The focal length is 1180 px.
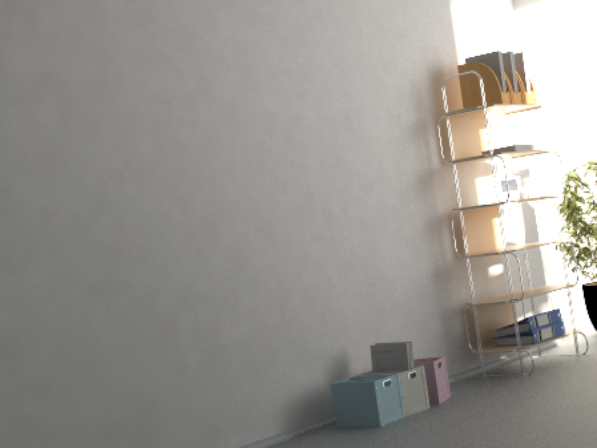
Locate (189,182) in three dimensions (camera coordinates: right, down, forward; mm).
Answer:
(-441, -170, 4879)

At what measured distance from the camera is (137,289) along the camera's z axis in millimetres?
4625

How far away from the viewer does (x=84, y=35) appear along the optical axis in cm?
456

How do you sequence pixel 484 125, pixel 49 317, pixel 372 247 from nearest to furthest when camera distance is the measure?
1. pixel 49 317
2. pixel 372 247
3. pixel 484 125

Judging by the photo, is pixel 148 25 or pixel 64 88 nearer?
pixel 64 88

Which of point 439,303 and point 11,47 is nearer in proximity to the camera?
point 11,47

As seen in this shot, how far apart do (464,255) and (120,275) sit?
2.17 metres

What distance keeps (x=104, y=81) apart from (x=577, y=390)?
2.43 meters

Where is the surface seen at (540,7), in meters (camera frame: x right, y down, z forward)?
(1.59, -1.43, 7.63)

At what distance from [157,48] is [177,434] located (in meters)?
1.54

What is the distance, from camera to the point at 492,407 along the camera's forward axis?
508 centimetres

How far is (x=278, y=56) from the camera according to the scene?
17.6ft

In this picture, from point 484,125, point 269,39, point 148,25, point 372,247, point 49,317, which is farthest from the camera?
point 484,125

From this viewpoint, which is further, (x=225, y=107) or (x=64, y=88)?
(x=225, y=107)

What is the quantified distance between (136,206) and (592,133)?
389cm

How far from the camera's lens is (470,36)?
6575 millimetres

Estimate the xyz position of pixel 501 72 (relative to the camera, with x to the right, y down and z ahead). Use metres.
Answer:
(1.07, -0.80, 6.12)

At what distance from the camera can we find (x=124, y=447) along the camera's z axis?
4.50m

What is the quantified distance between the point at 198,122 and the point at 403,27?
5.31 feet

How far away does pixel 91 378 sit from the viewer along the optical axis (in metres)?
4.42

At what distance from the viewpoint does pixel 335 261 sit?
5503mm

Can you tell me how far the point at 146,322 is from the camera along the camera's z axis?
183 inches

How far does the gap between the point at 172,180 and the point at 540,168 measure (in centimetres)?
354
